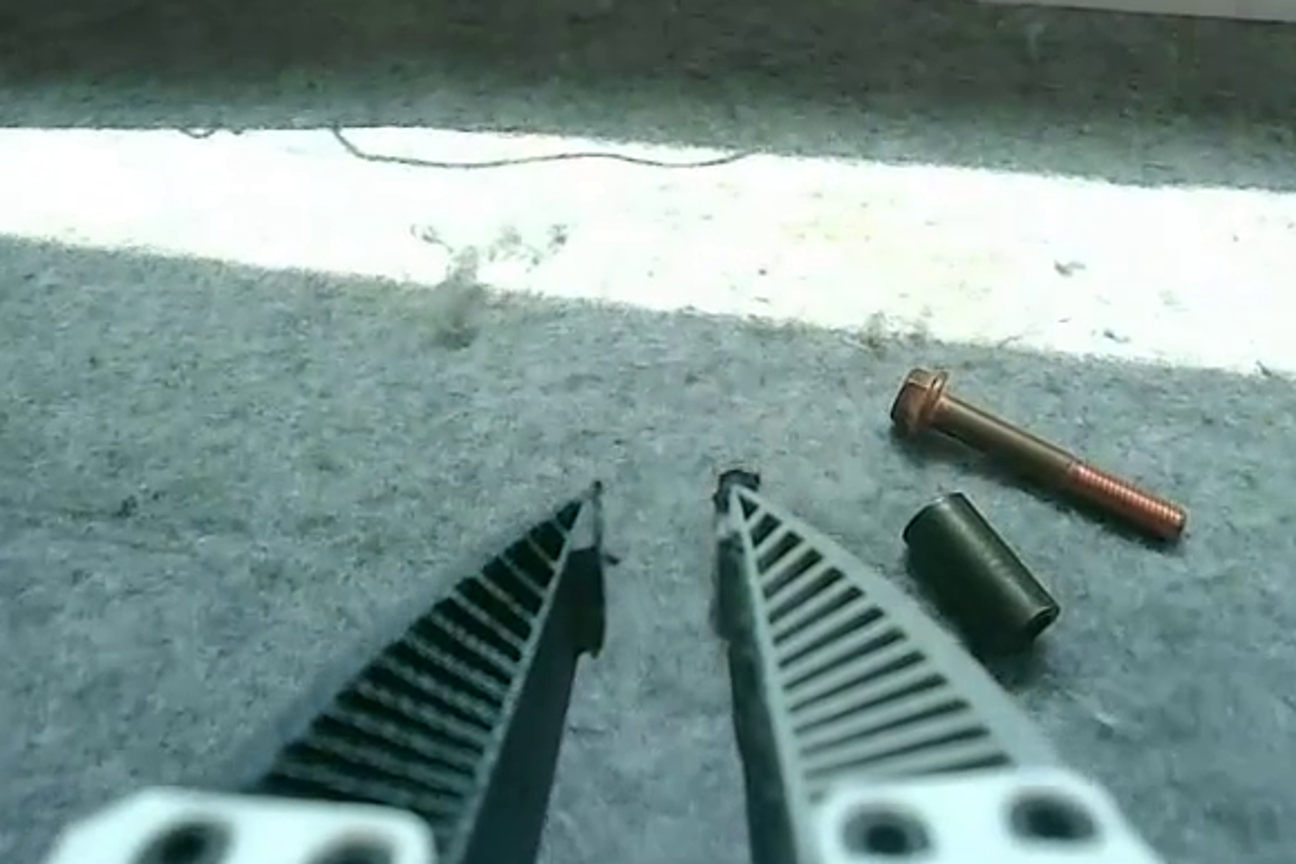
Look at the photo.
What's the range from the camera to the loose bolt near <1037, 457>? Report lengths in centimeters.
26 centimeters.

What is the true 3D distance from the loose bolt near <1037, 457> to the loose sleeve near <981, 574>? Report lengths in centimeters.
5 centimeters.

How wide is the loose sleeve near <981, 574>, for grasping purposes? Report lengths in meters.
0.02 meters.

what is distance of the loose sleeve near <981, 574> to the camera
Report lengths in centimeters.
23 centimeters.

